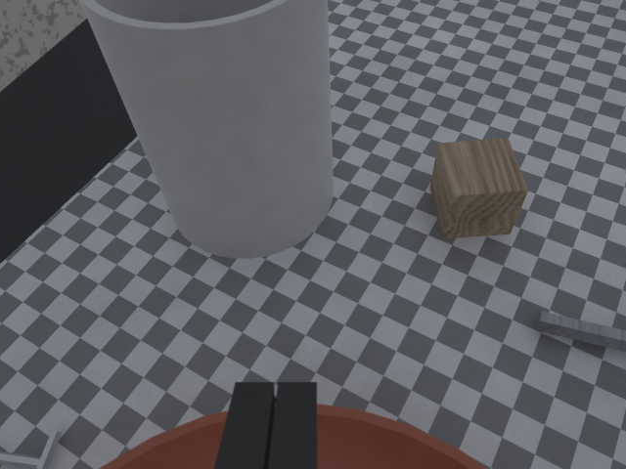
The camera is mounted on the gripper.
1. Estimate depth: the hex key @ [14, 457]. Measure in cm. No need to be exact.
19 cm
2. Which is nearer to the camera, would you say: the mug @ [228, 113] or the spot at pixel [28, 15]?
The mug @ [228, 113]
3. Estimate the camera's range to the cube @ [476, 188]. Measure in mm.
213 mm
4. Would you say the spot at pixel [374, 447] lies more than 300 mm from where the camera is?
No
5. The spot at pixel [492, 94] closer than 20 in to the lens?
Yes
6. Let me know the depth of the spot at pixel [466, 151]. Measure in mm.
225 mm
